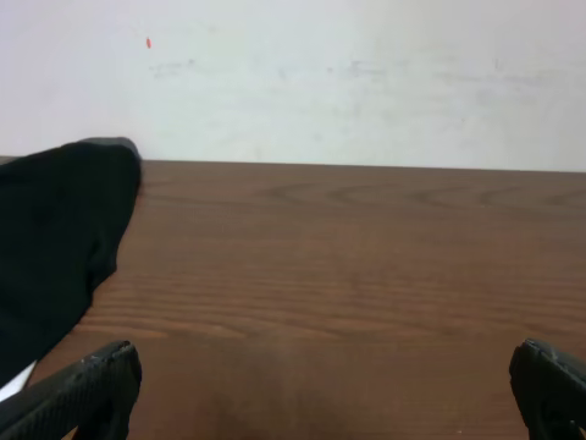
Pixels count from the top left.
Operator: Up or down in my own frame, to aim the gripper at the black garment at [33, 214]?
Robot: In the gripper's frame, pointing straight at the black garment at [33, 214] requires the gripper to move down.
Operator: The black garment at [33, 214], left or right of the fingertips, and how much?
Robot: The arm's lateral step to align the jaws with the black garment is 0.307 m to the left.
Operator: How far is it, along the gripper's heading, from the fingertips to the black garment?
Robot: For the fingertips to be even with the black garment, the arm must advance 0.298 m.
